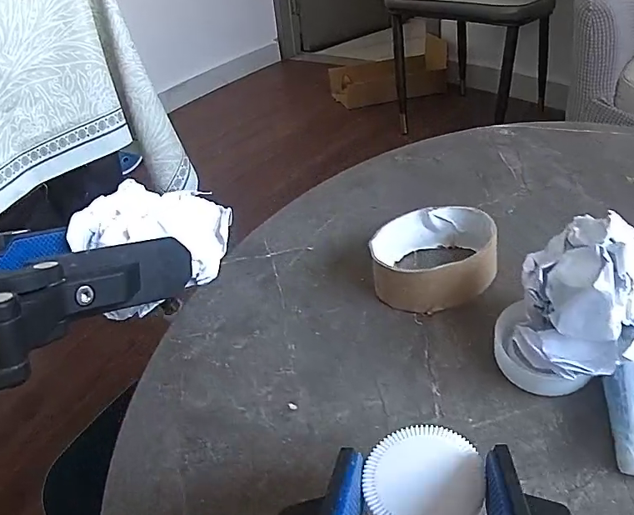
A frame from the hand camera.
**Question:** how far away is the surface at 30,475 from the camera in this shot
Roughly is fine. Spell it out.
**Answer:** seventy-seven centimetres

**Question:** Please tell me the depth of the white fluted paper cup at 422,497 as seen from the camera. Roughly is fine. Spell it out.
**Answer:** eleven centimetres

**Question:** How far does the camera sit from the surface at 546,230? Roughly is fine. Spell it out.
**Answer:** twenty-three centimetres

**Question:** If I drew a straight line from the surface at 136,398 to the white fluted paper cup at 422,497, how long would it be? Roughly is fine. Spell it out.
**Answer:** thirteen centimetres

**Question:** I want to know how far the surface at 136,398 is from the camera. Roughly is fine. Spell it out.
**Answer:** nineteen centimetres

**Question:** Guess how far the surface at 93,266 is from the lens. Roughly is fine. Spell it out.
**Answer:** thirteen centimetres

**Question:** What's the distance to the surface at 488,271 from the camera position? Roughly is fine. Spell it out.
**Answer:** twenty centimetres

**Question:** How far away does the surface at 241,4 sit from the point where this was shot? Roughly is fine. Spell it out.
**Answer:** two hundred nine centimetres

